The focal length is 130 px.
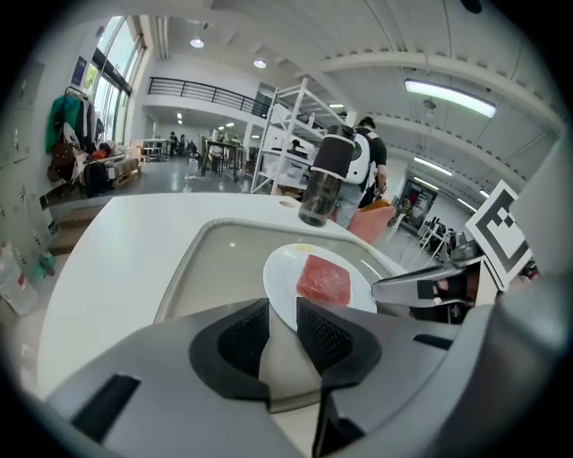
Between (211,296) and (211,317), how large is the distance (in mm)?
51

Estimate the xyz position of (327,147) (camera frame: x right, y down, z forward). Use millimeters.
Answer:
(96, -193, 279)

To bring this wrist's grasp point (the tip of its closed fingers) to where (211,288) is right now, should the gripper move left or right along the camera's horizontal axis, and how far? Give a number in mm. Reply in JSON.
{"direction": "left", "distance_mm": 81}

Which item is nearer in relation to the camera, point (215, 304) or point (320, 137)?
point (215, 304)

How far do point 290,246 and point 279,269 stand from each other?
0.048 m

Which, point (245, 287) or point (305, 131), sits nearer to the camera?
point (245, 287)

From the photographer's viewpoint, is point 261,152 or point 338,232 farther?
point 261,152

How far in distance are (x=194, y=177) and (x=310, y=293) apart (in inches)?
112.84

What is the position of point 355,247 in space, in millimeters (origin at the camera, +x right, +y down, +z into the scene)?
(162, 40, 293)

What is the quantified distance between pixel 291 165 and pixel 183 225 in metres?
1.718

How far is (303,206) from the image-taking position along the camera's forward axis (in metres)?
0.358

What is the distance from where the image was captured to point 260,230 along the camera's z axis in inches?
9.38

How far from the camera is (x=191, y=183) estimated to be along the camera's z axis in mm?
1866

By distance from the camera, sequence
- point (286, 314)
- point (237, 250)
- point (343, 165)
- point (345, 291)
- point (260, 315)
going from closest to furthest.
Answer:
point (260, 315)
point (286, 314)
point (345, 291)
point (237, 250)
point (343, 165)

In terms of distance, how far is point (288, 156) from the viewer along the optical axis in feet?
5.016

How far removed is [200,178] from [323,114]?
7.792 feet

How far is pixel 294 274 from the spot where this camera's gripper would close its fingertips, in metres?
0.057

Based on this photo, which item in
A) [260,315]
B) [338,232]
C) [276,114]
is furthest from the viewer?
[276,114]

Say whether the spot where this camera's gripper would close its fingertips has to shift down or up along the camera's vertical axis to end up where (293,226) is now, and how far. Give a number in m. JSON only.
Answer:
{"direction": "up", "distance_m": 0.060}

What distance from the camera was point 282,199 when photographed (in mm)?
466

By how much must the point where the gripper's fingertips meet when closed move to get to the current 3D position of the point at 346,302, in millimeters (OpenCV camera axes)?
(59, 27, 22)

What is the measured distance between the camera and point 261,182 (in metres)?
2.070

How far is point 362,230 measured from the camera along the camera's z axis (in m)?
1.394

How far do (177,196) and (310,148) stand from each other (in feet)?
7.884

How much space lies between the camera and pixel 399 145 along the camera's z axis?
9.291ft

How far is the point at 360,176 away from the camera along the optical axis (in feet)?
3.375

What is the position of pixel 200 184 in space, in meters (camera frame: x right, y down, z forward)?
(-1.382, -0.741, 1.938)
